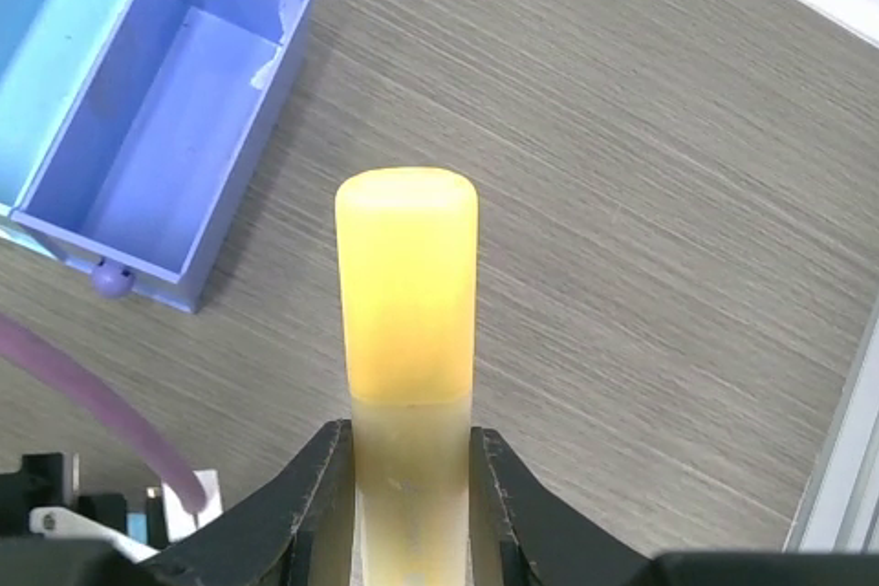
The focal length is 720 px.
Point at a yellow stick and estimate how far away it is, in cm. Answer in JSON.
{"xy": [407, 220], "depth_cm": 11.1}
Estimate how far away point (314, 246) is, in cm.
40.0
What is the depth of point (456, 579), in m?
0.159
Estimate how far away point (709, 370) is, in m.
0.427
